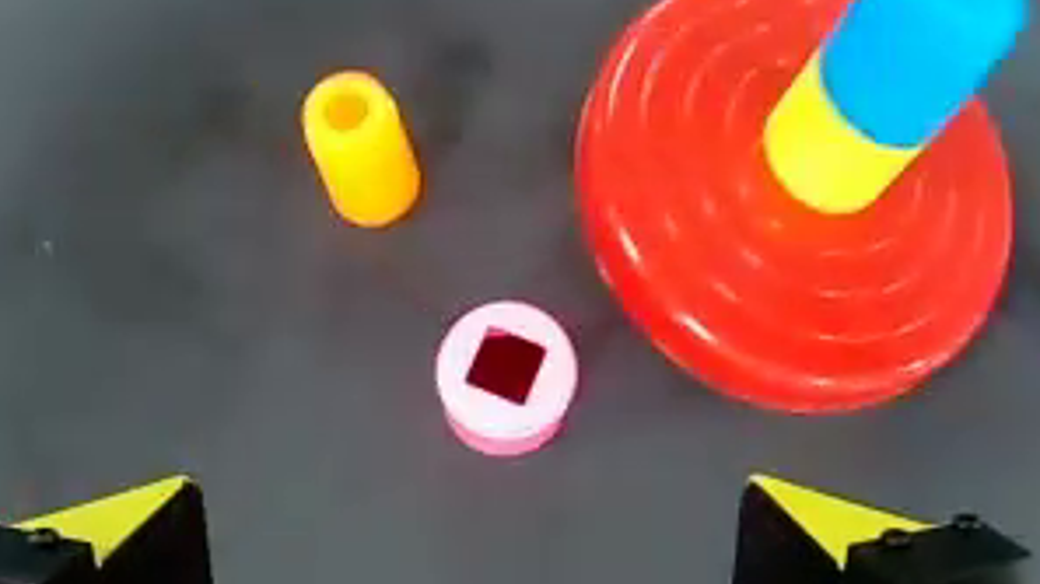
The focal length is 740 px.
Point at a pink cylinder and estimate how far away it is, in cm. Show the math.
Position in the image: (505, 358)
Edge pixels: (435, 379), (576, 379)
Size in pixels = 576 - 435 = 141 px
Actual size ≈ 3.5 cm
Depth = focal length * actual size / size in pixels = 740 * 3.5 / 141 = 18.4 cm
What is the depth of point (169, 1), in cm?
29.9
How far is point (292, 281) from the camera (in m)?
0.251
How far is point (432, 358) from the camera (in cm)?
24.0
